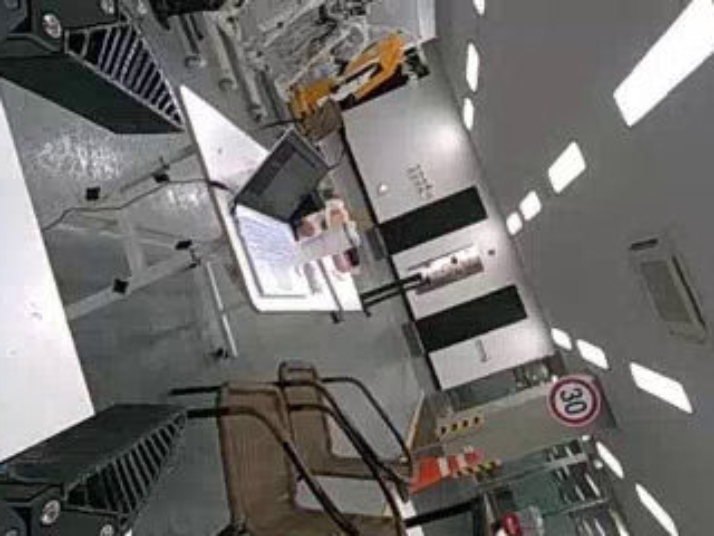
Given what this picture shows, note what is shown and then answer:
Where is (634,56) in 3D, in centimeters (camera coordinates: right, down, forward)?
(182.1, -138.5, 312.6)

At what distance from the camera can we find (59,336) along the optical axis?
0.466 m

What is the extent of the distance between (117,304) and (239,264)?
885 millimetres

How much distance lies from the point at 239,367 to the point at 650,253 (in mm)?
3295

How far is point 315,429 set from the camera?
1921mm

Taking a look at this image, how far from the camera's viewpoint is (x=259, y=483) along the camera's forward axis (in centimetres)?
138.9

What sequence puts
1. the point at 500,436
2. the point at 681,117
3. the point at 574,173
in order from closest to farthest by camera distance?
the point at 681,117 < the point at 574,173 < the point at 500,436

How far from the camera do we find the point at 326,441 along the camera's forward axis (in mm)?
2009

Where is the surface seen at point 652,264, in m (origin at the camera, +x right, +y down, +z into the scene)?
(2.391, -0.028, 3.871)

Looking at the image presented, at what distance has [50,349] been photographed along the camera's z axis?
1.479 ft

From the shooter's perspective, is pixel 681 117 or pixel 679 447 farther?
pixel 679 447

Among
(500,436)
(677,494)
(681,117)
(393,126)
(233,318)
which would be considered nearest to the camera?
(233,318)

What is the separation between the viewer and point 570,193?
5409 millimetres

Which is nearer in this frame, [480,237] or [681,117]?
[681,117]

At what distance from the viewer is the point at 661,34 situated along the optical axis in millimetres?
2764

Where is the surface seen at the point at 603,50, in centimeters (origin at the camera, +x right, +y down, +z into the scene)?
(179.5, -158.8, 347.7)

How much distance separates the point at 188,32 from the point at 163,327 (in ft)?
8.253

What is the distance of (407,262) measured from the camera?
29.742 ft

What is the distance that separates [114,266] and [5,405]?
5.117 feet

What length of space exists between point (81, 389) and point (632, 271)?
4.934 metres

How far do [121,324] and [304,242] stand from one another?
2.366 ft

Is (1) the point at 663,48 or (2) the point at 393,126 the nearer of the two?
(1) the point at 663,48

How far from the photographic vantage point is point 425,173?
8.582 meters
